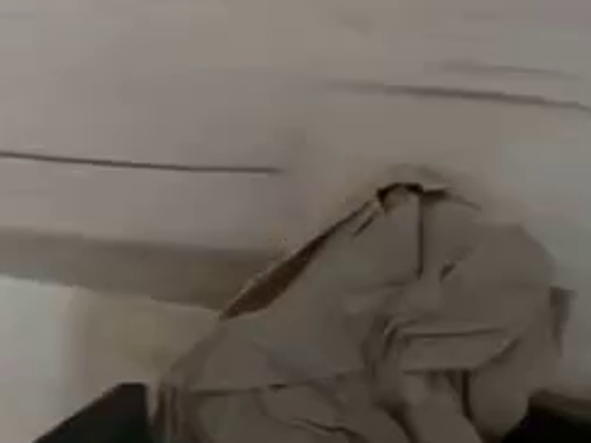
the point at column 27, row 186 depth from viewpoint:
5 inches
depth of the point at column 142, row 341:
5 inches
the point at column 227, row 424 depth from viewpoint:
4 inches
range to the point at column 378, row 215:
4 inches
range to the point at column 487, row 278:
4 inches
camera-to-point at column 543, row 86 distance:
4 inches
